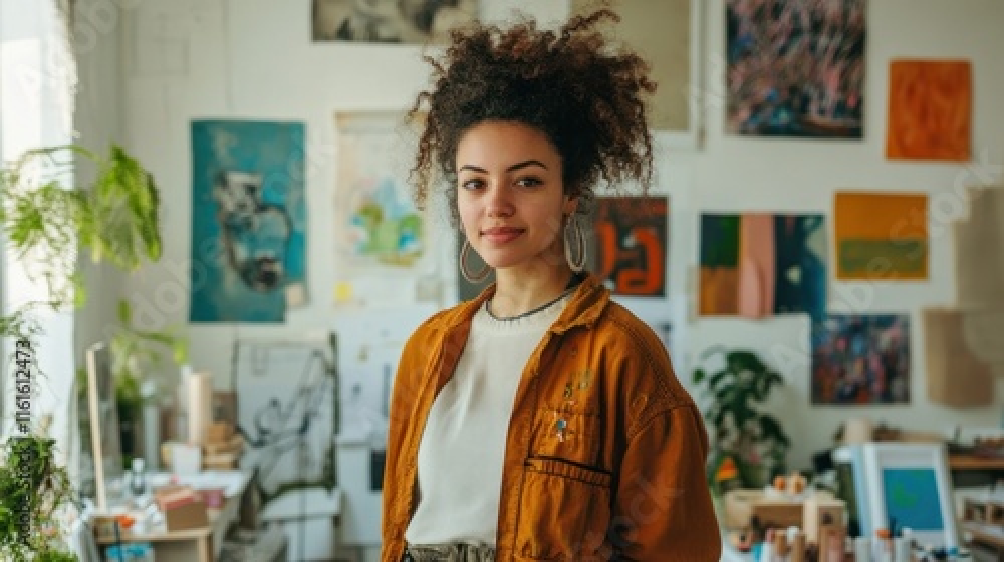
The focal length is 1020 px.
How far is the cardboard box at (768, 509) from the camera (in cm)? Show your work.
Edges: (723, 509), (802, 509)
Actual size ≈ 21.8 cm
Size in pixels = 802 − 723 = 79 px
Depth = focal length × actual size / size in pixels = 1020 × 21.8 / 79 = 281.5 cm
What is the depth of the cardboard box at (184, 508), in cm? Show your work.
Edges: (156, 503), (206, 503)
Actual size ≈ 12.8 cm
Size in pixels = 206 − 156 = 50 px
Depth = focal length × actual size / size in pixels = 1020 × 12.8 / 50 = 261.1 cm
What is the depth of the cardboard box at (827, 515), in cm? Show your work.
Edges: (817, 492), (817, 543)
Actual size ≈ 12.9 cm
Size in pixels = 543 − 492 = 51 px
Depth = focal length × actual size / size in pixels = 1020 × 12.9 / 51 = 258.0 cm
